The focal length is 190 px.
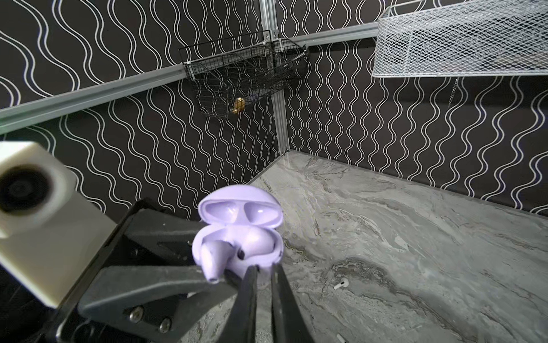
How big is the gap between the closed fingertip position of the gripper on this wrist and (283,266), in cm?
38.2

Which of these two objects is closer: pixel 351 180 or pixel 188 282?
pixel 188 282

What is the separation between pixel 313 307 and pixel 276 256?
351mm

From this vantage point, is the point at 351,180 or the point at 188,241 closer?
the point at 188,241

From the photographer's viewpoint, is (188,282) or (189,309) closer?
(188,282)

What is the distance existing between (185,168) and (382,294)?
555 millimetres

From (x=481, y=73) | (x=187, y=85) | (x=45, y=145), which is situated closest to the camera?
(x=481, y=73)

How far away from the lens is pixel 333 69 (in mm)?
624

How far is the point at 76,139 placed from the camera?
38.2 cm

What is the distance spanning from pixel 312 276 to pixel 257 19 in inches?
28.90

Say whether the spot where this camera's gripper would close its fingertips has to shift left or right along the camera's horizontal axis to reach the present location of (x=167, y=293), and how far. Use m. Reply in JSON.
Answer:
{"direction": "left", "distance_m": 0.049}

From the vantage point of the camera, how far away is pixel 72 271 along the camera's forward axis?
0.12 meters

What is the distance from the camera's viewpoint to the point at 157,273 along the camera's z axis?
100mm

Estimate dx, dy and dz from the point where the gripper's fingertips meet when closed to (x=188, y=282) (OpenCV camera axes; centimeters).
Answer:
(-3.6, 0.3, 0.0)

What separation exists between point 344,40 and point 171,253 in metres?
0.62

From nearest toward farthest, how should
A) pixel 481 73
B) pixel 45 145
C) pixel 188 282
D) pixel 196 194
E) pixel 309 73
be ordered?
pixel 188 282 → pixel 481 73 → pixel 45 145 → pixel 196 194 → pixel 309 73

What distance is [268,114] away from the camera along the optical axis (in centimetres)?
80.0

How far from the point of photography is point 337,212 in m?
0.54

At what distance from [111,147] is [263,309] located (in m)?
0.46

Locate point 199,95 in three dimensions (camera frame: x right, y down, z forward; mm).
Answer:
(-185, -193, 553)

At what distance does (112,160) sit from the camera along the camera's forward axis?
0.43 m

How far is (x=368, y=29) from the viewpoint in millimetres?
489

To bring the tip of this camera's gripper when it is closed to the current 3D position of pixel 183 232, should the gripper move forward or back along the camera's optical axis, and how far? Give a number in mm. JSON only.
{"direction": "forward", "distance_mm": 24}

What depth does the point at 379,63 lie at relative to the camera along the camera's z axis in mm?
423

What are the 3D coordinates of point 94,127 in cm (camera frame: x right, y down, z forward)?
(-35.2, -7.7, 39.8)

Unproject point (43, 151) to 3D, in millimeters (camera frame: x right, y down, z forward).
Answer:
(-106, -7, 92)

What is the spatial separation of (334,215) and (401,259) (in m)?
0.17
